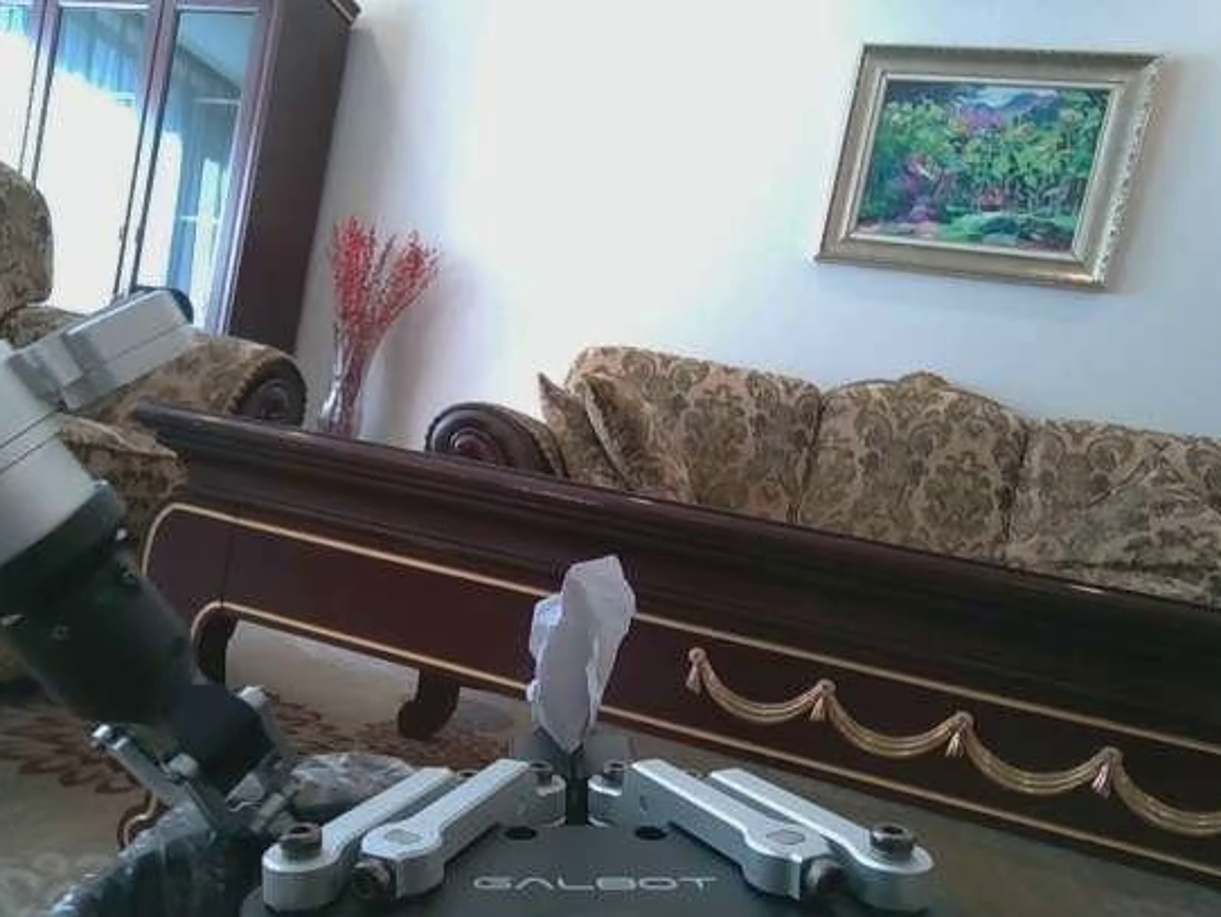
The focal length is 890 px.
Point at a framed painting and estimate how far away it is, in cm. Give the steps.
Position in the image: (990, 158)
Opposite edges: (976, 276), (1000, 50)
Size in pixels = √((1000 - 976)² + (276 - 50)²) = 227 px
Physical size ≈ 65.7 cm
Depth = focal length · physical size / size in pixels = 890 · 65.7 / 227 = 257.6 cm
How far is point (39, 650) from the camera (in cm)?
34.7
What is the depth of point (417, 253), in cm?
310.3
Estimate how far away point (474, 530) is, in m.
0.847
